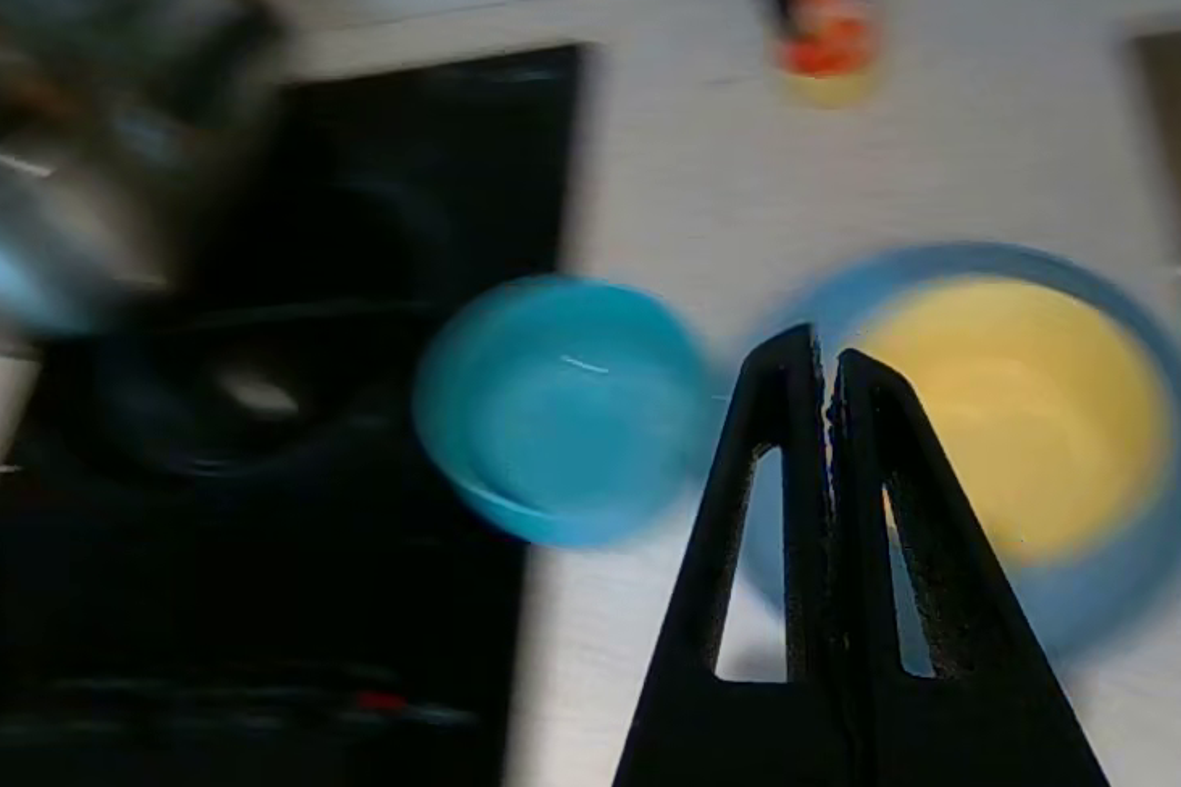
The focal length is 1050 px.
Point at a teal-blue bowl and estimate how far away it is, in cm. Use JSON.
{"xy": [559, 407], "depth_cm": 46.7}
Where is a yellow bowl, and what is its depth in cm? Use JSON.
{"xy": [1017, 407], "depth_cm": 43.1}
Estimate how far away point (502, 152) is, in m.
0.576
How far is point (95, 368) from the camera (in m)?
0.547
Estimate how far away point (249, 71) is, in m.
0.573
